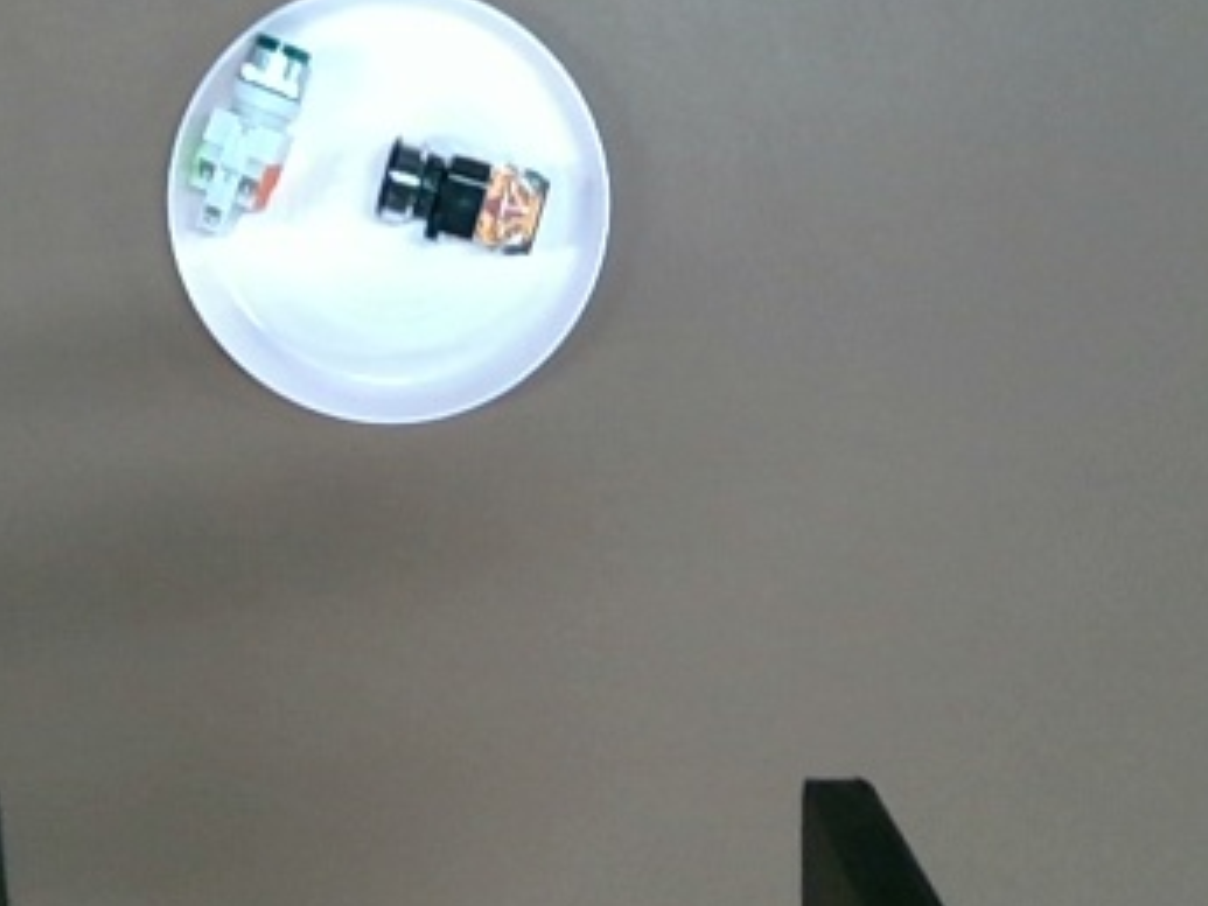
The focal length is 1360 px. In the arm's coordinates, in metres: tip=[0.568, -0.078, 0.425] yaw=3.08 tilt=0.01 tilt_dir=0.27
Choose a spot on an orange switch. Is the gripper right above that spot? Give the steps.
Orange switch: pixel (467, 197)
Where the gripper would land: (468, 336)
Error right in the image ≈ 0.001 m
Error up in the image ≈ 0.060 m
Image right, in the arm's axes = (cos(yaw), sin(yaw)) = (cos(3.08), sin(3.08)) = (-0.998, 0.062)
Image up, in the arm's axes = (-sin(yaw), cos(yaw)) = (-0.062, -0.998)
Move = error right × image right + error up × image up = 0.001 × (-0.998, 0.062) + 0.060 × (-0.062, -0.998) = (-0.005, -0.060) m
Goal = tip + move = (0.568, -0.078) + (-0.005, -0.060) = (0.563, -0.138) m
Distance to move = √((-0.005)² + (-0.060)²) = 0.060 m
Lined up (within 0.02 m)? 0.060 ≥ 0.02, so no
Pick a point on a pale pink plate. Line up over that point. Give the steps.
Pale pink plate: pixel (397, 348)
Where the gripper would land: (468, 336)
Error right in the image ≈ -0.031 m
Error up in the image ≈ -0.005 m
Image right, in the arm's axes = (cos(yaw), sin(yaw)) = (cos(3.08), sin(3.08)) = (-0.998, 0.062)
Image up, in the arm's axes = (-sin(yaw), cos(yaw)) = (-0.062, -0.998)
Move = error right × image right + error up × image up = -0.031 × (-0.998, 0.062) + (-0.005) × (-0.062, -0.998) = (0.031, 0.003) m
Goal = tip + move = (0.568, -0.078) + (0.031, 0.003) = (0.599, -0.075) m
Distance to move = √(0.031² + 0.003²) = 0.031 m
Lined up before the move (within 0.02 m)? 0.031 ≥ 0.02, so no
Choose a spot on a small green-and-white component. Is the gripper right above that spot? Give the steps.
Small green-and-white component: pixel (257, 131)
Where the gripper would land: (468, 336)
Error right in the image ≈ -0.083 m
Error up in the image ≈ 0.089 m
Image right, in the arm's axes = (cos(yaw), sin(yaw)) = (cos(3.08), sin(3.08)) = (-0.998, 0.062)
Image up, in the arm's axes = (-sin(yaw), cos(yaw)) = (-0.062, -0.998)
Move = error right × image right + error up × image up = -0.083 × (-0.998, 0.062) + 0.089 × (-0.062, -0.998) = (0.077, -0.094) m
Goal = tip + move = (0.568, -0.078) + (0.077, -0.094) = (0.645, -0.172) m
Distance to move = √(0.077² + (-0.094)²) = 0.122 m
Lined up (within 0.02 m)? 0.122 ≥ 0.02, so no
